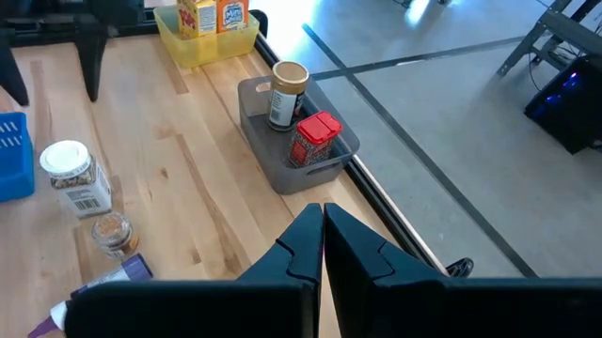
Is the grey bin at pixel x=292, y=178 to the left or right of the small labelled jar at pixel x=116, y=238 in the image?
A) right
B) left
A
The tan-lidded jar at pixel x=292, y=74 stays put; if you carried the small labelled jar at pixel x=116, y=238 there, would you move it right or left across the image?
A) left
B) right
B
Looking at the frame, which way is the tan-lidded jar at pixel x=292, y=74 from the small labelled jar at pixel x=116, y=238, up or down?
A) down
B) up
B
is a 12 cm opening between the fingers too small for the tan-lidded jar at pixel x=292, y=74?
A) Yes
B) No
B
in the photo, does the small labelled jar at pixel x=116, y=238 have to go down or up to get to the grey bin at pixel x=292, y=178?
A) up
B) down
A
